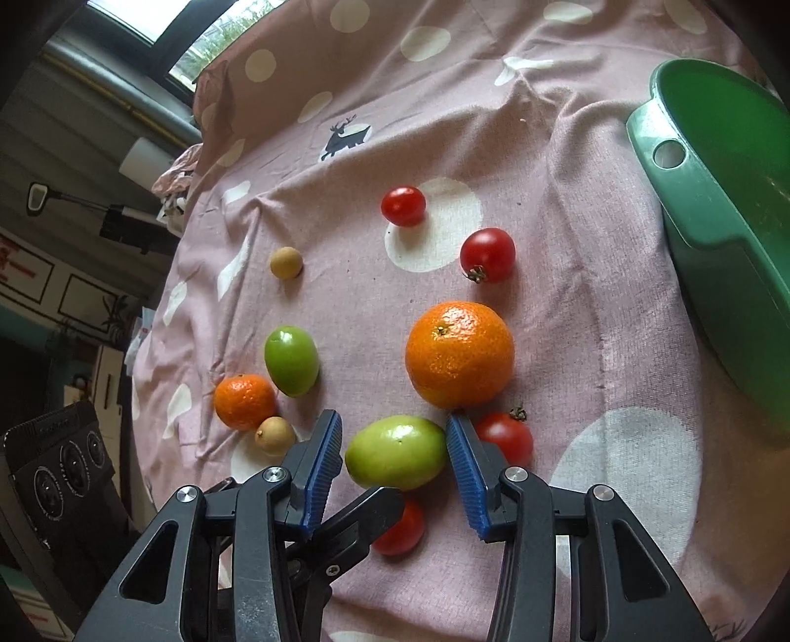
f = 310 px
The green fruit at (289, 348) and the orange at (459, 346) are 4 inches apart.
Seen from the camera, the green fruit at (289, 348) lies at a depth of 7 inches.
